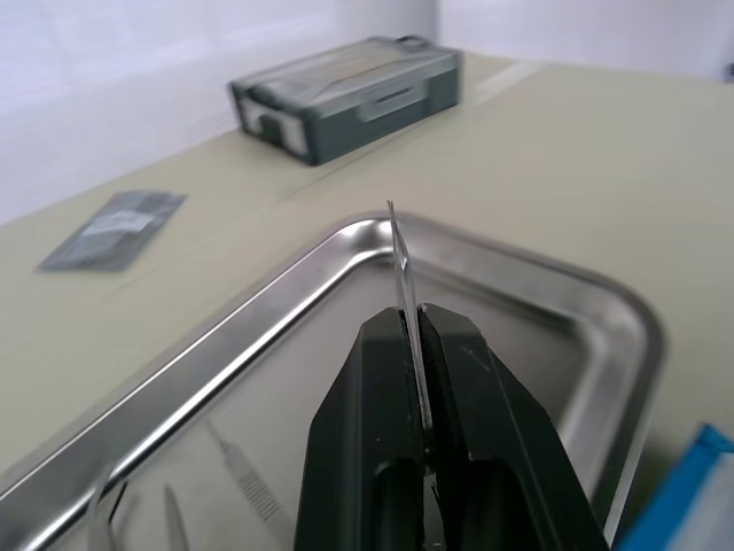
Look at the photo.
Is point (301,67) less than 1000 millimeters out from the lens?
Yes
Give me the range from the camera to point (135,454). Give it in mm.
211 millimeters
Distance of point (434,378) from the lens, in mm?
74 millimeters
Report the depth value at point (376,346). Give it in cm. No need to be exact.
8 centimeters
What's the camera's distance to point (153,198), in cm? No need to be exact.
43 centimeters
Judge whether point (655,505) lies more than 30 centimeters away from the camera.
No
